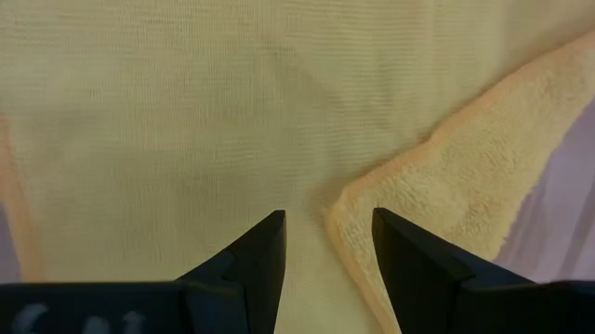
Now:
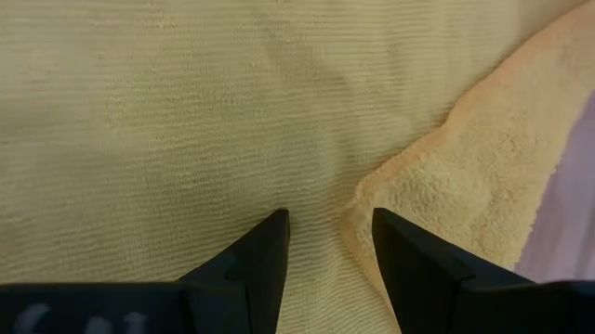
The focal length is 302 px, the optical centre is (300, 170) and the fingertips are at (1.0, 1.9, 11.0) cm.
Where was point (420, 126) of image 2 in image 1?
[405, 142]
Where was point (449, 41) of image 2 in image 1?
[437, 69]
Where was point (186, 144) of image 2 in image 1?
[200, 146]
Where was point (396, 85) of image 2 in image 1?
[385, 106]
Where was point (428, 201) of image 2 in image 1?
[407, 208]
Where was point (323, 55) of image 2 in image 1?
[321, 77]
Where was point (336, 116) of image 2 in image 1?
[329, 129]
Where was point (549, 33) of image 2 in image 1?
[534, 67]
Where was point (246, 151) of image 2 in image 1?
[249, 155]
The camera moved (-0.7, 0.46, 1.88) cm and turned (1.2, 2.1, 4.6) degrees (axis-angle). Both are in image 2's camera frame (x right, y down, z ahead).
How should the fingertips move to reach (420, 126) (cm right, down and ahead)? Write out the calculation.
In image 1: (405, 142)
Lens distortion: small
Without the rotation = (405, 142) rotated by (-1.2, -2.1, -4.6) degrees = (390, 141)
Parallax in x = 390 - 420 = -30 px
Pixels from centre = 390 - 300 = 90 px
Depth = (focal length * move right - pixels from centre * move ahead) / parallax = (302 * (-0.7) - 90 * 1.88) / (-30) = (-211.4 - 169.2) / (-30) = -380.6 / (-30) = 12.7 cm
Right of the camera = (x - centre x) * depth / focal length = (420 - 300) * 12.7 / 302 = 5.0 cm
Down from the camera = (y - centre y) * depth / focal length = (126 - 170) * 12.7 / 302 = -1.9 cm
From the fingertips = (right, down, depth) - fingertips = (5.0, -1.9, 12.7) - (1.0, 1.9, 11.0) = (4.0, -3.8, 1.7) cm
Would closing now pinch that exact spot? no
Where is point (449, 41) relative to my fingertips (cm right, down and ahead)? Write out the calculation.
In image 1: (437, 69)
Lens distortion: small
Without the rotation = (437, 69) rotated by (-1.2, -2.1, -4.6) degrees = (415, 67)
Parallax in x = 415 - 449 = -34 px
Pixels from centre = 415 - 300 = 115 px
Depth = (focal length * move right - pixels from centre * move ahead) / parallax = (302 * (-0.7) - 115 * 1.88) / (-34) = (-211.4 - 216.2) / (-34) = -427.6 / (-34) = 12.6 cm
Right of the camera = (x - centre x) * depth / focal length = (449 - 300) * 12.6 / 302 = 6.2 cm
Down from the camera = (y - centre y) * depth / focal length = (41 - 170) * 12.6 / 302 = -5.4 cm
From the fingertips = (right, down, depth) - fingertips = (6.2, -5.4, 12.6) - (1.0, 1.9, 11.0) = (5.2, -7.3, 1.6) cm
Would closing now pinch that exact spot? no
